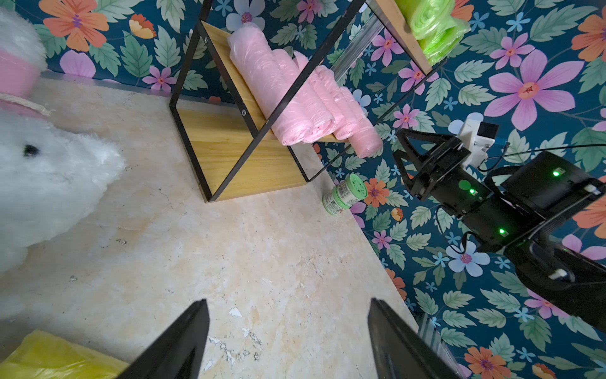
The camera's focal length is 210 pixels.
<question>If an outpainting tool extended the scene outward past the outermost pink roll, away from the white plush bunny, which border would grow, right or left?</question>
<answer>right</answer>
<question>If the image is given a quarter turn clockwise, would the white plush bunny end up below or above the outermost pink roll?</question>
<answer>above</answer>
